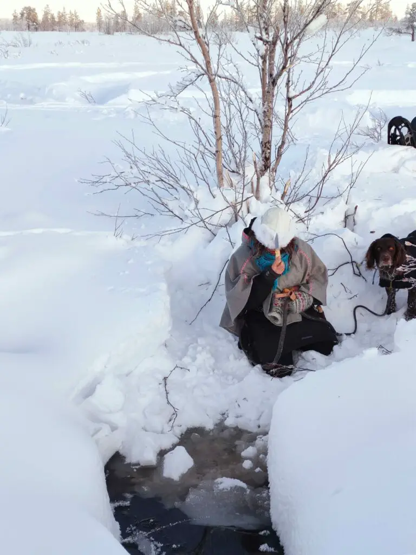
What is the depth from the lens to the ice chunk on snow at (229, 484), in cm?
246.1
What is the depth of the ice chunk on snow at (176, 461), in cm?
255.3
